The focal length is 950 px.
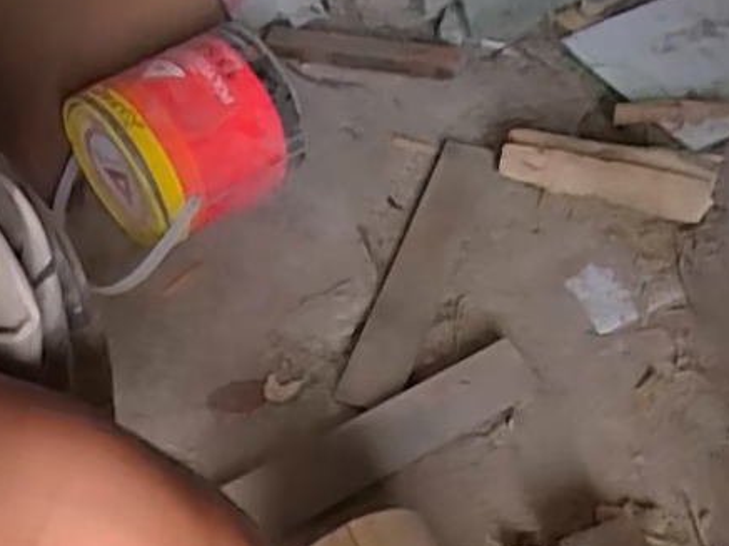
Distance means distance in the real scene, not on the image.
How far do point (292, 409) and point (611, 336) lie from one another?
28.3 cm

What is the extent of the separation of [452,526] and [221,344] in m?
0.25

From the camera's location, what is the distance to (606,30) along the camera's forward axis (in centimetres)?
112.5

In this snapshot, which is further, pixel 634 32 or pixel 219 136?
pixel 634 32

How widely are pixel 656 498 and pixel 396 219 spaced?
0.36m

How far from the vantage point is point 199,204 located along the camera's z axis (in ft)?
2.64

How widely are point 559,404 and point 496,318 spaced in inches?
3.77

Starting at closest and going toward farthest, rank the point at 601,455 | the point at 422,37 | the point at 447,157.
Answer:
the point at 601,455 → the point at 447,157 → the point at 422,37

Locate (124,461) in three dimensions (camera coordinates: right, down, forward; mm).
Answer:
(-77, 61, 302)

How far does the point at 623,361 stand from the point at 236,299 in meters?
0.34

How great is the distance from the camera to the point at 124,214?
34.07 inches

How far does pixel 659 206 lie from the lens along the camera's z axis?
897 mm

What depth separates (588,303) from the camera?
845 mm

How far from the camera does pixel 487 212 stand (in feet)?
3.01

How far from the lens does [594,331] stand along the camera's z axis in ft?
2.69

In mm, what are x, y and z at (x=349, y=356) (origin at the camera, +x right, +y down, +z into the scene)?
(-13, 71, 797)

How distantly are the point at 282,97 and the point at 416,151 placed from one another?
0.604 ft

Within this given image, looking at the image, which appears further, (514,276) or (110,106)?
(514,276)

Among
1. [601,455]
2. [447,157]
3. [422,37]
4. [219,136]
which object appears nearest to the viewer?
[601,455]

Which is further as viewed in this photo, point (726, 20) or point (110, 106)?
point (726, 20)

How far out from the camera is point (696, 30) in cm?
114.1

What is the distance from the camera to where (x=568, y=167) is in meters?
0.91

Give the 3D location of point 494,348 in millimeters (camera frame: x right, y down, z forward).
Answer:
(110, 63, 792)
